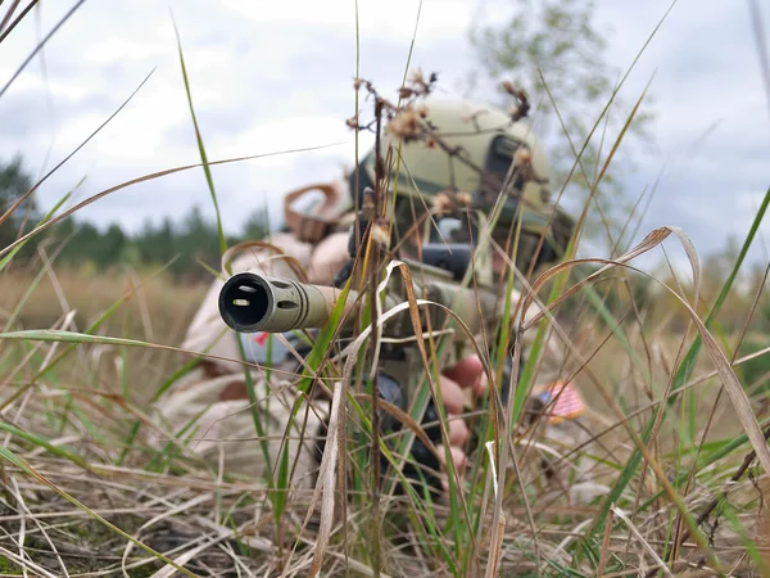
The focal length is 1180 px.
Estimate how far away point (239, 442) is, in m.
1.169
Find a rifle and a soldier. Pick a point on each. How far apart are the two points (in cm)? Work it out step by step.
Rifle: at (395, 332), depth ≈ 93.8 cm
Soldier: at (324, 265), depth ≈ 137.8 cm
Offset across the image ≈ 10.1 cm
Depth offset = 137.8 - 93.8 = 44.0 cm
Straight-line distance = sqrt(offset across the image^2 + depth offset^2) = sqrt(10.1^2 + 44.0^2) = 45.1 cm
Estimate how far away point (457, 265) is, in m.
1.080
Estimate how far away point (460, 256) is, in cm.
107.6
